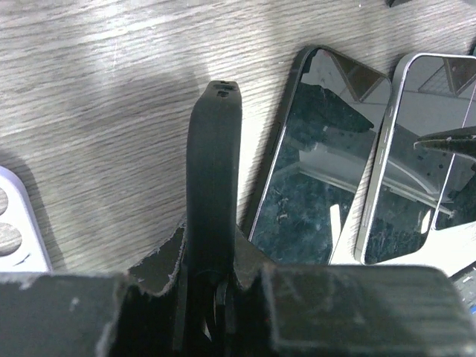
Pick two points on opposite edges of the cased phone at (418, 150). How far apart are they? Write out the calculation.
Actual size: about 14.4 cm
Edges: (394, 257), (441, 54)
Size in pixels = sqrt((441 - 394)^2 + (257 - 54)^2) = 208 px
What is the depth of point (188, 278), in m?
0.083
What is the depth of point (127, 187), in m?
0.148
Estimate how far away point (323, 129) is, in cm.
17.4
